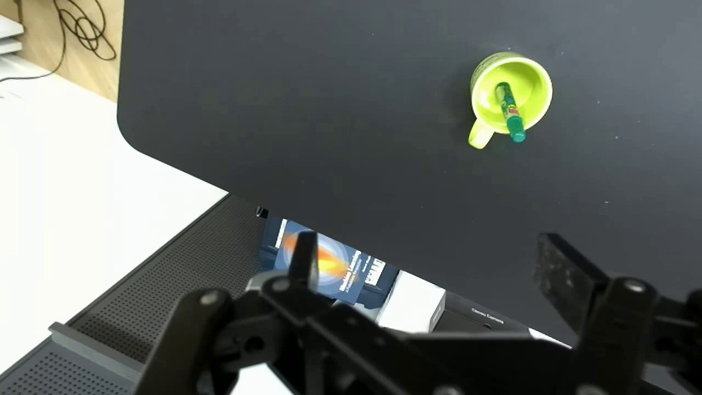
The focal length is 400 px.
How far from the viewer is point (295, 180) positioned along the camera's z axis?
2.244 ft

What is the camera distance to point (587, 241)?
24.39 inches

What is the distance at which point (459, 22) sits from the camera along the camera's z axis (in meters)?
0.530

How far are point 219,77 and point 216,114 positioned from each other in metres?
0.062

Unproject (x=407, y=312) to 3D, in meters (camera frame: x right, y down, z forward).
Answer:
(0.154, 0.325, 1.153)

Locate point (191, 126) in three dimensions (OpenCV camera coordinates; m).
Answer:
(-0.275, -0.125, 0.685)

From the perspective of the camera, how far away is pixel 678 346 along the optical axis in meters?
0.112

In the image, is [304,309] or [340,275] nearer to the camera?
[304,309]

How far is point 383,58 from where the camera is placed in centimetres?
57.0

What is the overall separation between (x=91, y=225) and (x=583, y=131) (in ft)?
3.839

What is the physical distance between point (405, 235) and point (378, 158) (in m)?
0.143

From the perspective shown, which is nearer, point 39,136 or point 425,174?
point 425,174

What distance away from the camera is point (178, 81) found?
0.655 metres

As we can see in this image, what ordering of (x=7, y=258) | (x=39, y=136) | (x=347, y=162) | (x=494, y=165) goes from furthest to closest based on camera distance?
(x=39, y=136) → (x=7, y=258) → (x=347, y=162) → (x=494, y=165)

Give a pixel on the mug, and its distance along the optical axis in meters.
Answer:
(531, 91), 0.528 meters

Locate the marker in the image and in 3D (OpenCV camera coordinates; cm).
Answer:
(510, 113), at (18.5, -10.2, 47.6)

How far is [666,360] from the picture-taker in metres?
0.115

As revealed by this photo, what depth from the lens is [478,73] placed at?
0.501m

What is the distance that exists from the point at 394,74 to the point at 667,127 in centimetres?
36.7
